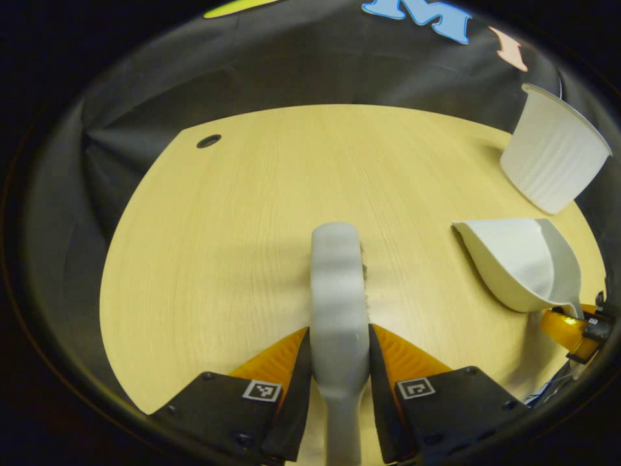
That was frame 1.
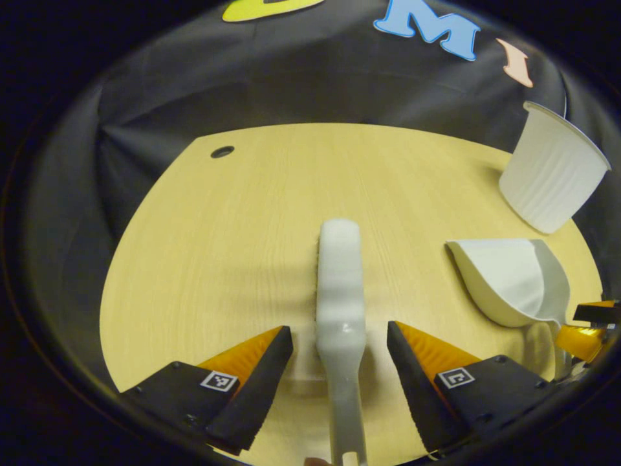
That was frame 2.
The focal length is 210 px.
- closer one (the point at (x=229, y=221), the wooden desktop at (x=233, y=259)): the wooden desktop at (x=233, y=259)
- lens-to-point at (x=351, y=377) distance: 10.5 centimeters
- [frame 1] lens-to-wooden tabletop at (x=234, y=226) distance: 27.8 centimeters
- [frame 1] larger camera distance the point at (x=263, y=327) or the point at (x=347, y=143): the point at (x=347, y=143)
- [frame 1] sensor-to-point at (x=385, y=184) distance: 30.1 centimeters
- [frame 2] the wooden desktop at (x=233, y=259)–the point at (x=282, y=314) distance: 9.5 centimeters
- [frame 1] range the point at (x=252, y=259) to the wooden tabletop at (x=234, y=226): 6.5 centimeters
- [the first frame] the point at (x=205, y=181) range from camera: 33.9 centimeters
